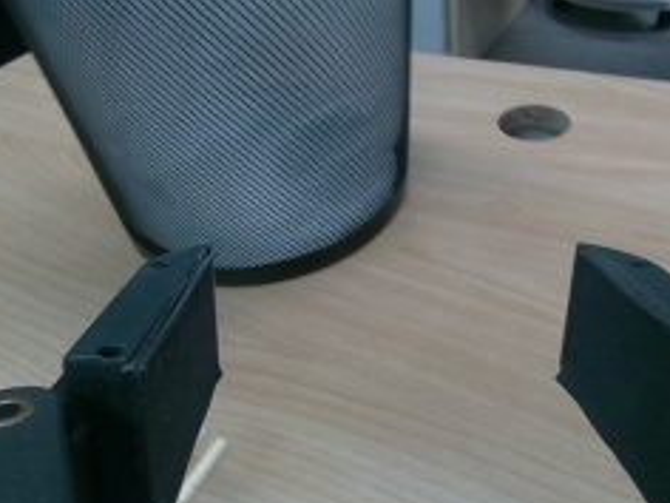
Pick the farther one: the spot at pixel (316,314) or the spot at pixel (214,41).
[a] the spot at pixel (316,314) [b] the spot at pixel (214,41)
a
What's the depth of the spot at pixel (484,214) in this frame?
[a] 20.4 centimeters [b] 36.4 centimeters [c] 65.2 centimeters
b
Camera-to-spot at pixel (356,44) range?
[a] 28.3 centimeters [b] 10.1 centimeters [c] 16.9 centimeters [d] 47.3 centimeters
a
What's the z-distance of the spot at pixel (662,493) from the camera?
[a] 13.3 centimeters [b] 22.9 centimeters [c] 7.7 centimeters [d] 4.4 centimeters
c
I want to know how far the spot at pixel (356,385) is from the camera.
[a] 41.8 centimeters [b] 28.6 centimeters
b
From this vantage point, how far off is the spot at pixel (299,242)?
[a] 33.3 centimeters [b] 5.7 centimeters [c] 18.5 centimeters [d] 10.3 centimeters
a
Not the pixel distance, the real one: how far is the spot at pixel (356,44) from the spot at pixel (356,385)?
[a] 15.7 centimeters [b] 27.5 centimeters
a
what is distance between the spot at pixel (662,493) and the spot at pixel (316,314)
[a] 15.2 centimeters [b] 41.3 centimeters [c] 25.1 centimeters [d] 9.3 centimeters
c
